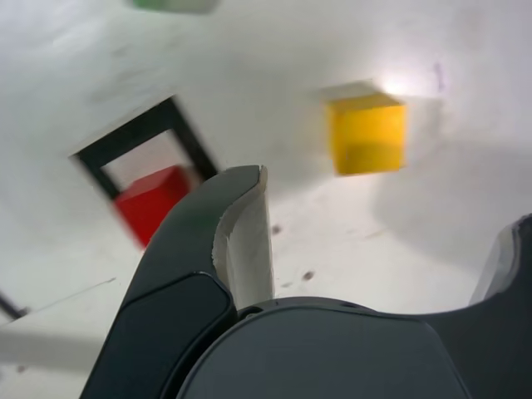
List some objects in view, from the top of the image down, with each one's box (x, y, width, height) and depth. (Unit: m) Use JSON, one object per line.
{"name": "yellow cube", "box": [327, 93, 79, 82], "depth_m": 0.188}
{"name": "red cube", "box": [114, 166, 76, 80], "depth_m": 0.216}

